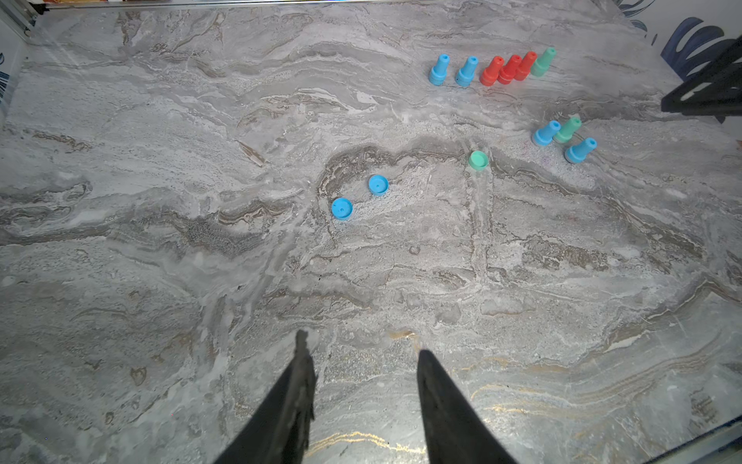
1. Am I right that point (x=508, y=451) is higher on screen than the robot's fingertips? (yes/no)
No.
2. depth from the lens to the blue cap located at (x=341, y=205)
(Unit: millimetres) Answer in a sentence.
The depth is 325 mm.
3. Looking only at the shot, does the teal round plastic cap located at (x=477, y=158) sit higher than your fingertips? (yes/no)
Yes.
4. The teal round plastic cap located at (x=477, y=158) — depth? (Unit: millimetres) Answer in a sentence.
The teal round plastic cap located at (x=477, y=158) sits about 377 mm away.
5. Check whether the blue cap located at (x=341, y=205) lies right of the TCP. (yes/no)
No.
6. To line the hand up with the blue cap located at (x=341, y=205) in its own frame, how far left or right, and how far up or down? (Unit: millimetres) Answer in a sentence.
To line the gripper up with the blue cap located at (x=341, y=205) in its own frame, it should move 30 mm left and 45 mm down.
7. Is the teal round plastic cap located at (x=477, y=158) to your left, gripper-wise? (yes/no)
No.
